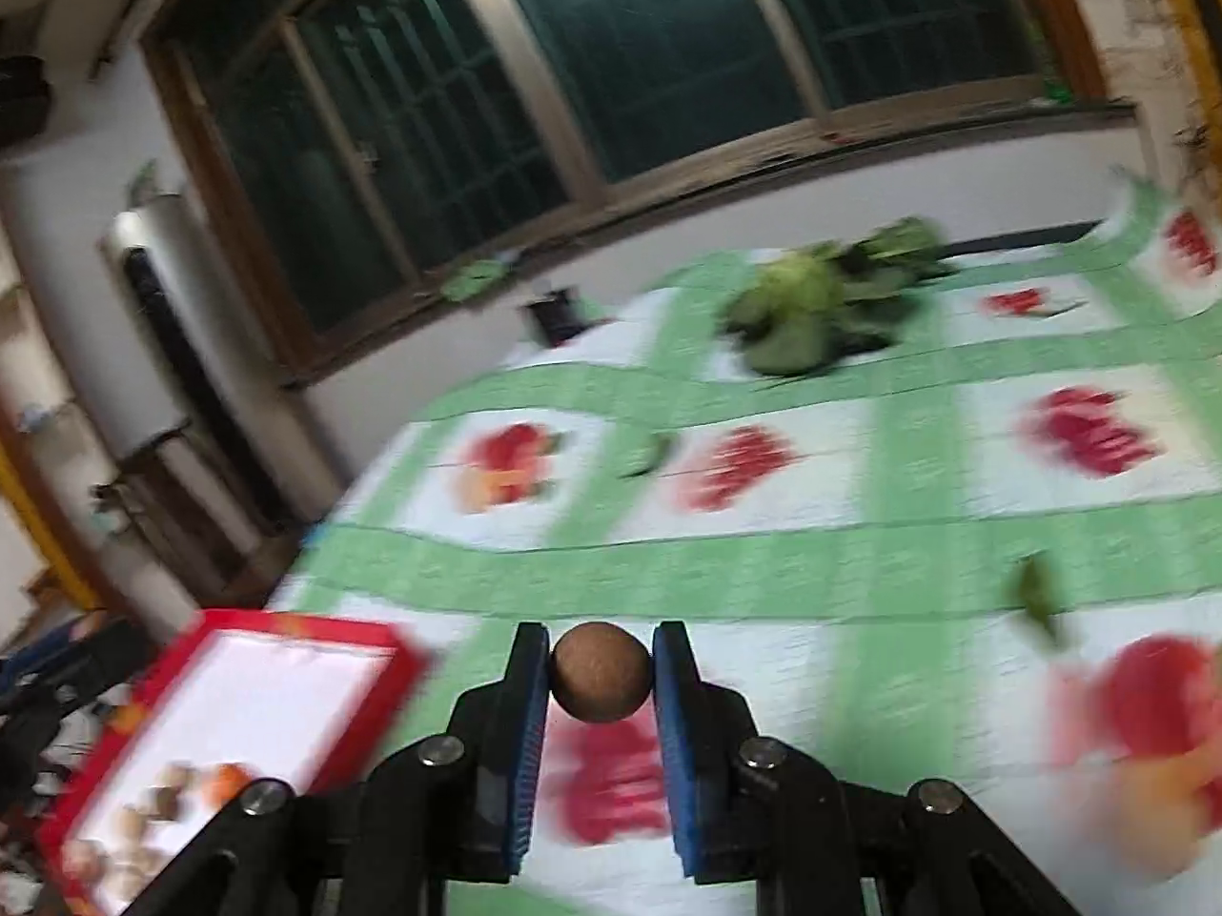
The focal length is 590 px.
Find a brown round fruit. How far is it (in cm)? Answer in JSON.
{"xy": [600, 668], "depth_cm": 10.7}
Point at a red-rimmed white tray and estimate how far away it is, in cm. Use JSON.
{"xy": [297, 699], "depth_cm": 32.1}
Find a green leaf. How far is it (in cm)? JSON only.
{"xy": [801, 346], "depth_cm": 41.2}
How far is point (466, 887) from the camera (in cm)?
18.1
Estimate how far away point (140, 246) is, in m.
1.329
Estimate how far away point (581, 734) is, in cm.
22.8
